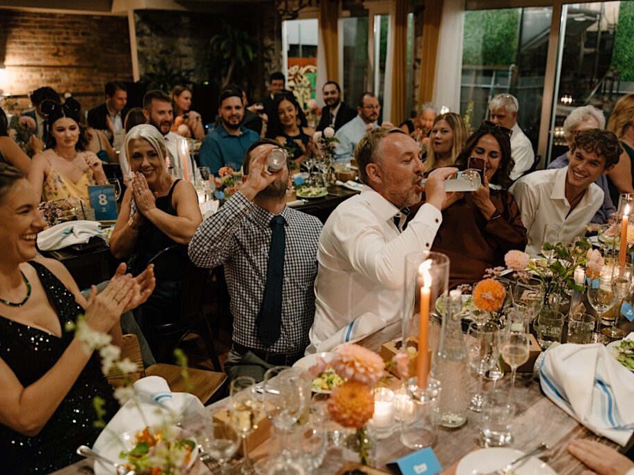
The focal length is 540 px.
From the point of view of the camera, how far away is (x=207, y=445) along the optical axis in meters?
1.16

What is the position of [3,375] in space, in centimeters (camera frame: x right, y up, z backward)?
(-79, -35, -137)

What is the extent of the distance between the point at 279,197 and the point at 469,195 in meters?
1.02

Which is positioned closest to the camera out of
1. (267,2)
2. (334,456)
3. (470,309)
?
(334,456)

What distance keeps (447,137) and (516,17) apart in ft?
11.3

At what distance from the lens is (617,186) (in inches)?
143

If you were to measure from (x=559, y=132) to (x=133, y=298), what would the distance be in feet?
19.3

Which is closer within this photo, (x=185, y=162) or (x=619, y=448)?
(x=619, y=448)

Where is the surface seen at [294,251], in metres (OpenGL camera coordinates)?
(-0.09, -0.06, -2.16)

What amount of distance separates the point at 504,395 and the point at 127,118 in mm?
4134

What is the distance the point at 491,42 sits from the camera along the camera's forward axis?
22.0ft

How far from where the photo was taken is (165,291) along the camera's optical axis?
260 cm

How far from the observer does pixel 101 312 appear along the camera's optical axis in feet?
4.88

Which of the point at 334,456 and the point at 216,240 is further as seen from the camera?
the point at 216,240

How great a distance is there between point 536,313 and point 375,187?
73 centimetres

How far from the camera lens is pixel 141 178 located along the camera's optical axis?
8.50ft

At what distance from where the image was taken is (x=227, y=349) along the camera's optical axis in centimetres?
353

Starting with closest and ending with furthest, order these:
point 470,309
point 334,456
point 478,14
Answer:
point 334,456
point 470,309
point 478,14

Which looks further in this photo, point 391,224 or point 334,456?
point 391,224

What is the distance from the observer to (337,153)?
5.75 metres

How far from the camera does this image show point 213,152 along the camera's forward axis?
4821mm

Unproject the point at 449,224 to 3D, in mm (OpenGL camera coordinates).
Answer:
(650, 65, -2607)

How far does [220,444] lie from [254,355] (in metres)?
0.88
